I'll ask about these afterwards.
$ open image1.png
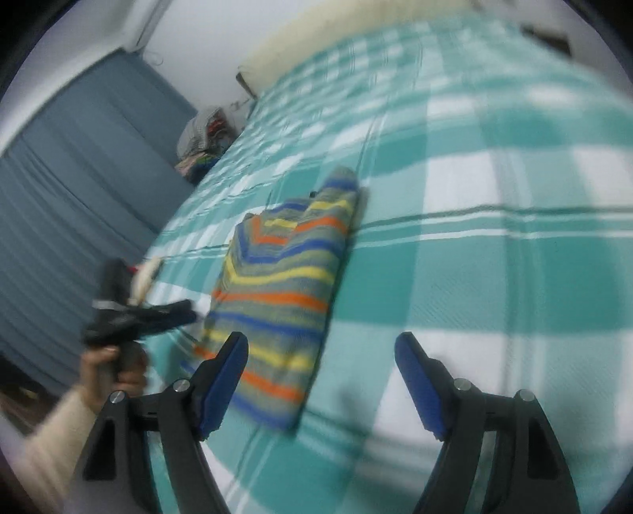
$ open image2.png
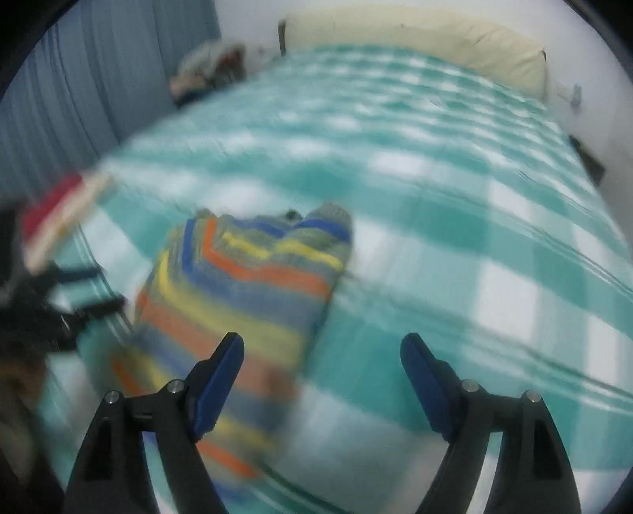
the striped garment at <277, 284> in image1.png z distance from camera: 230 mm
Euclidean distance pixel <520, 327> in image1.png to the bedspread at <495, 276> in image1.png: 36 mm
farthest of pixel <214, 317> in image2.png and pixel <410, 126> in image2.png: pixel <410, 126> in image2.png
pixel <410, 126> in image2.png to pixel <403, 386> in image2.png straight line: 519 mm
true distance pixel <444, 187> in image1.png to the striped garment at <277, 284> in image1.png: 176 mm
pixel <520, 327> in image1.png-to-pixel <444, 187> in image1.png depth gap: 79 mm
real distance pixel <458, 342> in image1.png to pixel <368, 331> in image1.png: 62 mm
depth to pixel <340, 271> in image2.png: 216 mm
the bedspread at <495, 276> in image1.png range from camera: 121 mm
